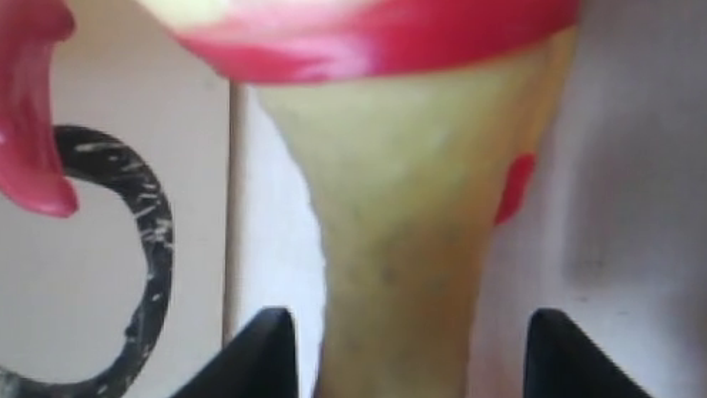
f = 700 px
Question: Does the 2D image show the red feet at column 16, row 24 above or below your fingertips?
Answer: above

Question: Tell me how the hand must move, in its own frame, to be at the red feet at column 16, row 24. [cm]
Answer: left by 6.7 / up by 5.3 / forward by 1.9

